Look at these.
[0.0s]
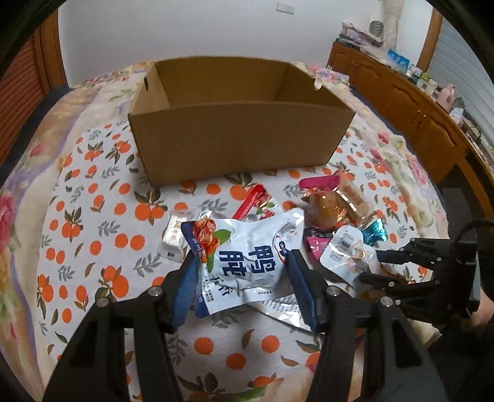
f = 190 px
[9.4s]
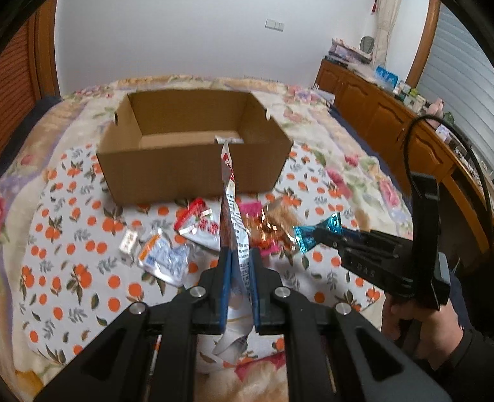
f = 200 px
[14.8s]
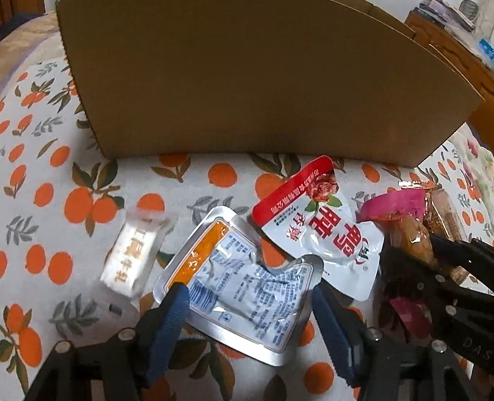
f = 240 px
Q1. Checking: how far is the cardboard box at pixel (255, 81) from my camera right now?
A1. 0.118 meters

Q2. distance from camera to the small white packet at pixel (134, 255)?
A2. 0.113 meters

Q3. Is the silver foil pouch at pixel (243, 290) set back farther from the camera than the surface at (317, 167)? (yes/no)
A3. No

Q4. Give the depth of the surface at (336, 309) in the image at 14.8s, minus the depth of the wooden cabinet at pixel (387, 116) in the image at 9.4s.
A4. -0.964 meters

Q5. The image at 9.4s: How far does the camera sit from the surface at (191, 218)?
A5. 0.310 meters

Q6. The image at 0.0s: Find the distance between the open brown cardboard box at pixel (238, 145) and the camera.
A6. 0.234 meters

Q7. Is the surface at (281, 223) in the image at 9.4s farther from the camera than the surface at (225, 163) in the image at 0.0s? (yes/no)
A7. Yes

